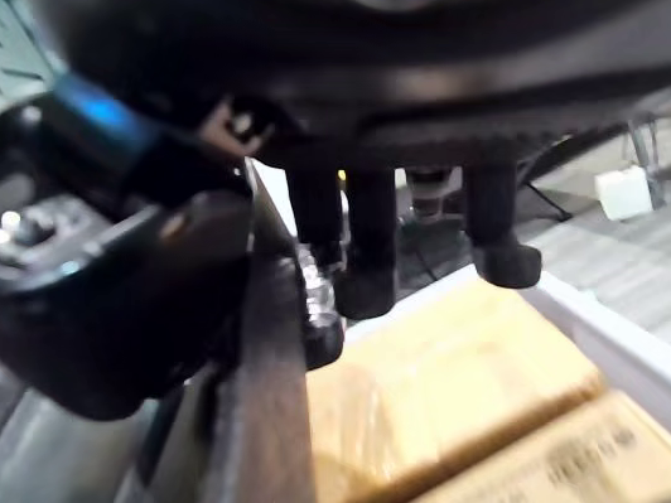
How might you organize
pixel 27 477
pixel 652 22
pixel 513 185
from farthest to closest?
pixel 513 185 → pixel 27 477 → pixel 652 22

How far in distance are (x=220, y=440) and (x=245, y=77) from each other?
0.05m

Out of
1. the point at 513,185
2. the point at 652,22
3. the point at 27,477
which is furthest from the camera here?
the point at 513,185

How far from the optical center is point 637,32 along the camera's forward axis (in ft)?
0.14

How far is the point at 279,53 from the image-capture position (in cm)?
4.7

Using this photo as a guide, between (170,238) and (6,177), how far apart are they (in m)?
0.02

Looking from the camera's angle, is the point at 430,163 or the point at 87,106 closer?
the point at 87,106

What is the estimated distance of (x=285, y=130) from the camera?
0.206 ft

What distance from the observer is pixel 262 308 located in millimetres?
68

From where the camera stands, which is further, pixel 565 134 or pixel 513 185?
pixel 513 185

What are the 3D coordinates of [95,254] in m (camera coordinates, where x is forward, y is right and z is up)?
(0.050, -0.030, 0.000)

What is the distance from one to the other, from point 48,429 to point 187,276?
0.05 m

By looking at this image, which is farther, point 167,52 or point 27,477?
point 27,477

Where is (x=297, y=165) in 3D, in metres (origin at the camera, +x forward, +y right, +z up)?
(0.074, -0.007, 0.016)

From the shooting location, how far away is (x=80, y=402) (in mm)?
55

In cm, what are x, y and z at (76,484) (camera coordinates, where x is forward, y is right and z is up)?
(6.9, -4.5, -4.0)

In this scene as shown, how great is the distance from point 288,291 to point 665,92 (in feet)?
0.23

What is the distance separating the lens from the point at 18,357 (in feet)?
0.17

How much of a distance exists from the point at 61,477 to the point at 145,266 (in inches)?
1.87

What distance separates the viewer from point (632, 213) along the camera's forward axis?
126.4 cm

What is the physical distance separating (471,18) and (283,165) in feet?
0.14

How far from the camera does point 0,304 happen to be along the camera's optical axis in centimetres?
4.7

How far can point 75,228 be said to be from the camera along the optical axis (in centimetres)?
5.2
